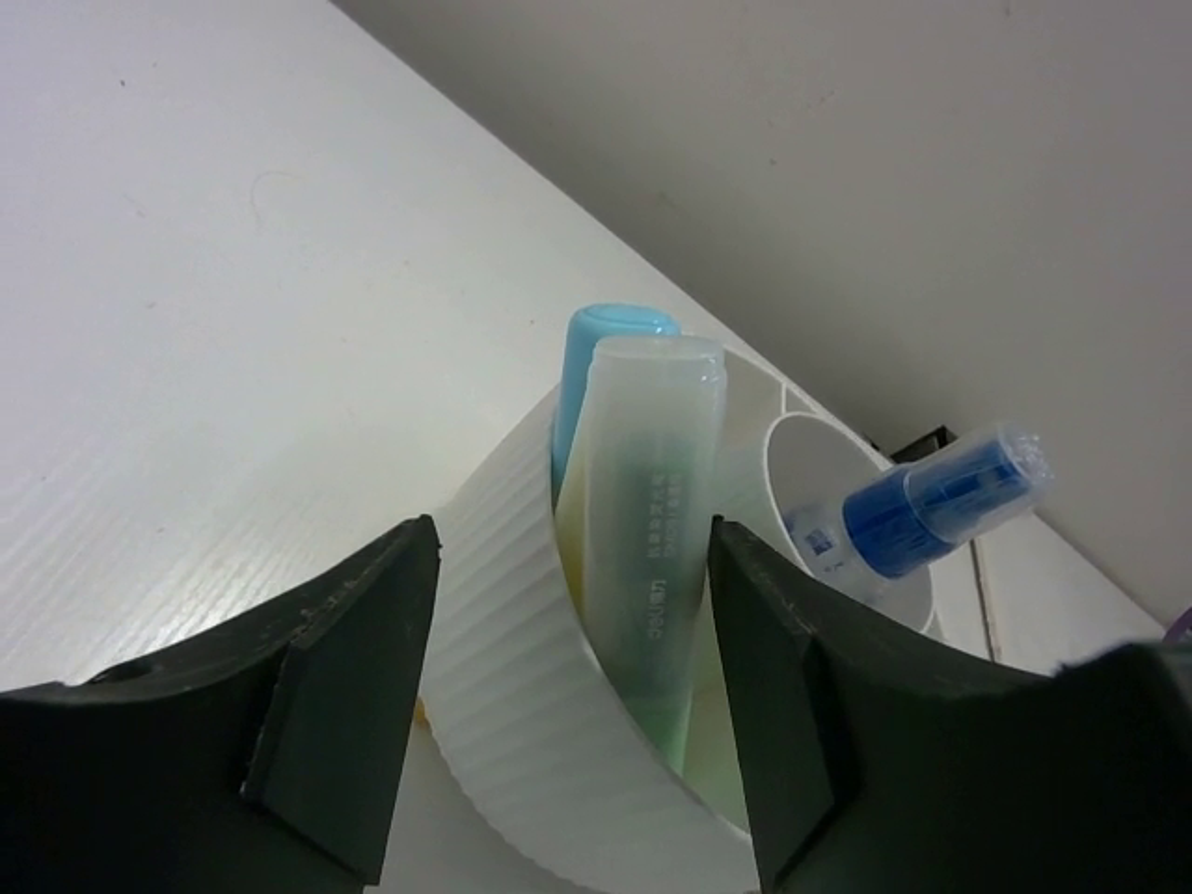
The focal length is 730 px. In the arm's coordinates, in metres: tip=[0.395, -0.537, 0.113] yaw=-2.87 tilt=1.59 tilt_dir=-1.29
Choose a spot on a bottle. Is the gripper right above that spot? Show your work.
Bottle: pixel (863, 541)
Where the gripper would land: (570, 538)
Error right in the picture ~ 0.070 m
Error up in the picture ~ 0.013 m
Picture right, in the arm's axes = (cos(yaw), sin(yaw)) = (cos(-2.87), sin(-2.87)) = (-0.963, -0.268)
Picture up, in the arm's axes = (-sin(yaw), cos(yaw)) = (0.268, -0.963)
Move = error right * picture right + error up * picture up = 0.070 * (-0.963, -0.268) + 0.013 * (0.268, -0.963) = (-0.064, -0.031) m
Target = tip + move = (0.395, -0.537) + (-0.064, -0.031) = (0.331, -0.568) m
Length of the move = sqrt((-0.064)**2 + (-0.031)**2) = 0.071 m
Lined up (within 0.02 m)? 0.071 >= 0.02, so no
